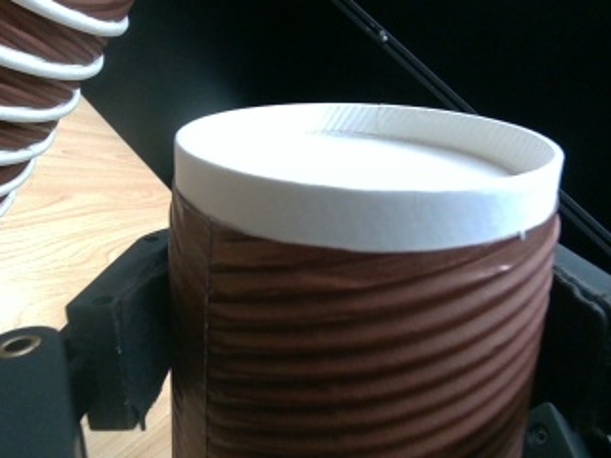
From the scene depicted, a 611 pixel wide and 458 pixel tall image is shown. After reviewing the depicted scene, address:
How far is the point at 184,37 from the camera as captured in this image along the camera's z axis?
1283 millimetres

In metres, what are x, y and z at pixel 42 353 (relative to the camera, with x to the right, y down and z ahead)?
(-0.040, 0.019, 0.062)

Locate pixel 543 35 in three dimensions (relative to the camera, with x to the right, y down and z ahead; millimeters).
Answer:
(560, -457, 977)

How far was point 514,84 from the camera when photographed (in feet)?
3.333

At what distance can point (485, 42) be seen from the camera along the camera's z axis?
1.034 meters

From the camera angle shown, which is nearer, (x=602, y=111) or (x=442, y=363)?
(x=442, y=363)

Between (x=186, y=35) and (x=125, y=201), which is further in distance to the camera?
(x=186, y=35)

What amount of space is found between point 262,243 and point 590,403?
6.3 cm

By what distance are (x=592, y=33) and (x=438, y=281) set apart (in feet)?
3.819

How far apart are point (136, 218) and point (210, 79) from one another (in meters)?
0.973

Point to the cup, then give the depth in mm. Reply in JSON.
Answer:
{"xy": [363, 315], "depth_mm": 56}

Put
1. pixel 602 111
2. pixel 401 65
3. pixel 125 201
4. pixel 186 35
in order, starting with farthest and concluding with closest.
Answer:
pixel 186 35
pixel 401 65
pixel 602 111
pixel 125 201

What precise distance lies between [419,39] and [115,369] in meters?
1.197

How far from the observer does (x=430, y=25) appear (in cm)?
107.8

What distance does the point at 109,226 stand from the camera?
1.258 ft

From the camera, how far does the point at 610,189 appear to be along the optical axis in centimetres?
94.7

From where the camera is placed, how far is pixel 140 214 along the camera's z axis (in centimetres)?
43.4

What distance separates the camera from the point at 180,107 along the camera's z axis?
51.89 inches
